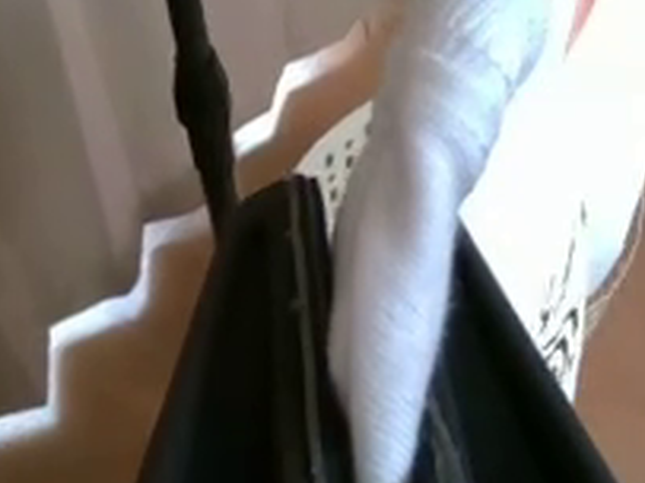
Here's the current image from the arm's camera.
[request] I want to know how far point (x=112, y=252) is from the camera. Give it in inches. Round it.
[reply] 52 inches
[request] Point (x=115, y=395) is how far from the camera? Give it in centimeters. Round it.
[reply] 133 centimeters
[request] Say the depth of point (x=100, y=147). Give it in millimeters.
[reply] 1153 millimeters
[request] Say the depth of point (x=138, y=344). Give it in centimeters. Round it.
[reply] 137 centimeters
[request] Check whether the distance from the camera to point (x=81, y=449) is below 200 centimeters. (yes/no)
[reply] yes
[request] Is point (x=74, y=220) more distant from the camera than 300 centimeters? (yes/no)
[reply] no
